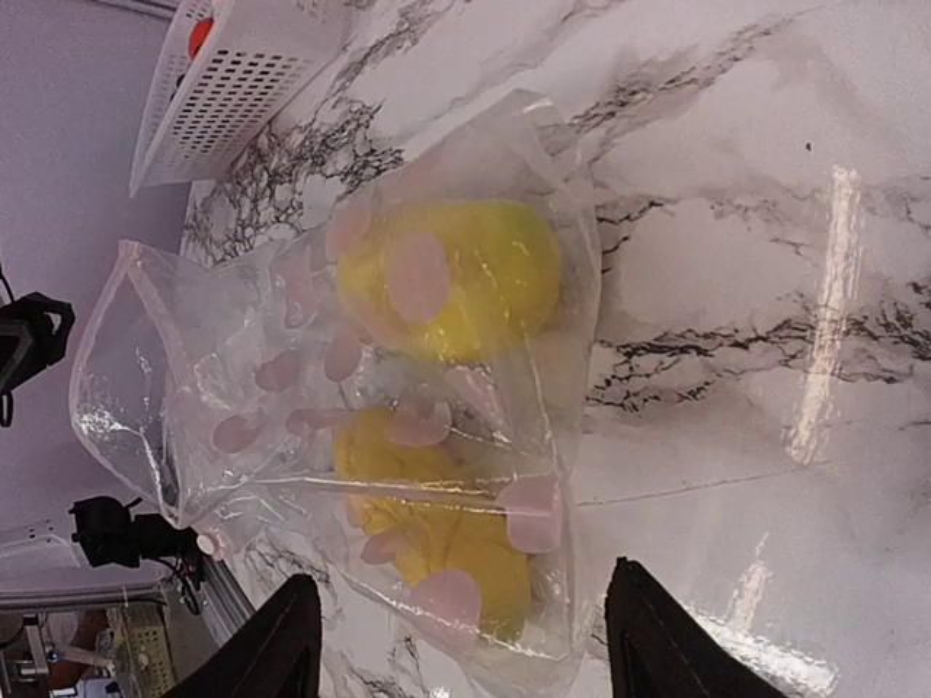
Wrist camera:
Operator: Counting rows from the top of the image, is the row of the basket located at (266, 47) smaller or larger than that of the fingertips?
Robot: Smaller
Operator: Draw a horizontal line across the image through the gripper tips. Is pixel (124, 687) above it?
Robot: No
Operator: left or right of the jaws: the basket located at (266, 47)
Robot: Left
